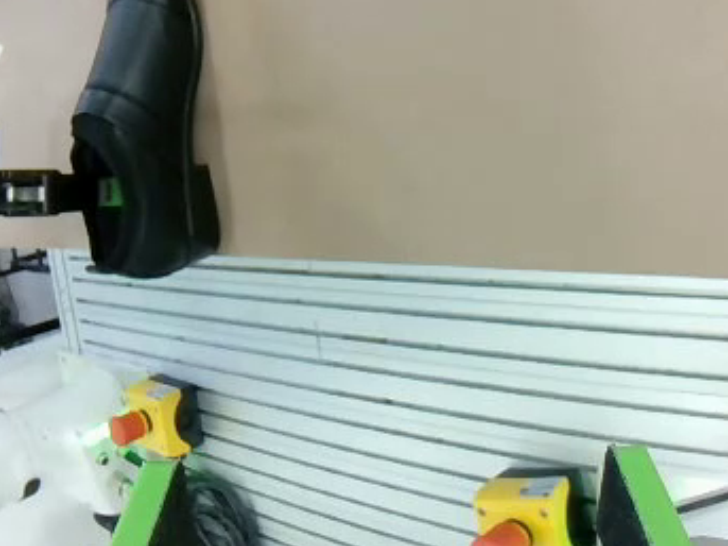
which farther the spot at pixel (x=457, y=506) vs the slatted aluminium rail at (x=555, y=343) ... The spot at pixel (x=457, y=506)
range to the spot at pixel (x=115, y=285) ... 38.2 inches
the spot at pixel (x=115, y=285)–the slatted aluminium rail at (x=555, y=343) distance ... 24.0 inches
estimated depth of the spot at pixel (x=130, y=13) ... 20.7 inches
